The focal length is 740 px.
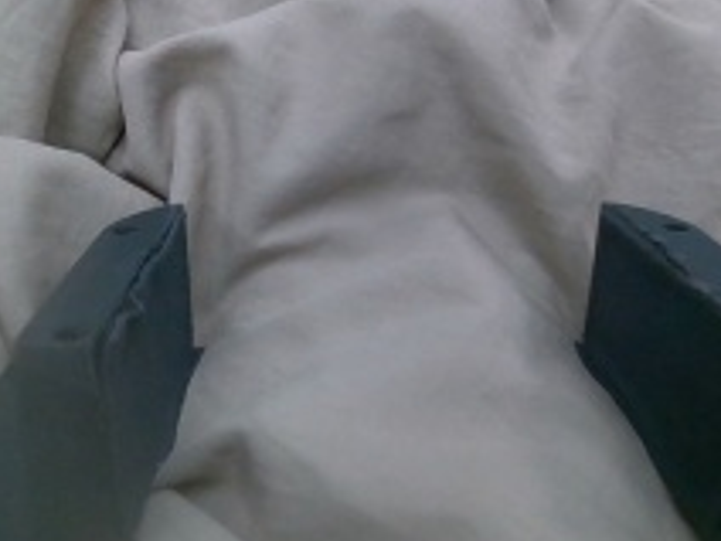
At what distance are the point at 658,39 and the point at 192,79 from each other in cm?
8.7

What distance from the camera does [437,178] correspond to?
0.404 feet

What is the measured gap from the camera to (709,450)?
0.078 meters

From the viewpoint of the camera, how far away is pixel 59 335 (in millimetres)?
70

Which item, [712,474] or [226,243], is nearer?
[712,474]

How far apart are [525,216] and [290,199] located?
37mm

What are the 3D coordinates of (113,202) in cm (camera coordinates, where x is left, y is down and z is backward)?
(4.1, -1.1, -11.9)

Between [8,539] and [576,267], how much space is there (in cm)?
8.7

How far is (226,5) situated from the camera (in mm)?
174

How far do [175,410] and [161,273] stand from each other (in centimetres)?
1.7

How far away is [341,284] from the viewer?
4.34 inches

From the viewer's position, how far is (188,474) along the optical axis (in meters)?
0.091

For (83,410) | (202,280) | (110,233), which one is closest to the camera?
(83,410)

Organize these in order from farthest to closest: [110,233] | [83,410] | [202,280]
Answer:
1. [202,280]
2. [110,233]
3. [83,410]

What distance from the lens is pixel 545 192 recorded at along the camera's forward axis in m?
0.113

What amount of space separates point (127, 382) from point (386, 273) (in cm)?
4.6

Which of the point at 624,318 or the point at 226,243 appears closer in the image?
the point at 624,318

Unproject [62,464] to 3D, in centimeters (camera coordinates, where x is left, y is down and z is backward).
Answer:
(2.8, 1.8, -7.0)

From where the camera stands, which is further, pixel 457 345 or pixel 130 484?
pixel 457 345

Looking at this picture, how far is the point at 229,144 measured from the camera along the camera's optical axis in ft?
0.416

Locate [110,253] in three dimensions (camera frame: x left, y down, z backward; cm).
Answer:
(2.9, -0.2, -8.4)

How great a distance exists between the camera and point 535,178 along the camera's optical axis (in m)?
0.114

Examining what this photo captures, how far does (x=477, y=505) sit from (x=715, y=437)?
2.6 centimetres
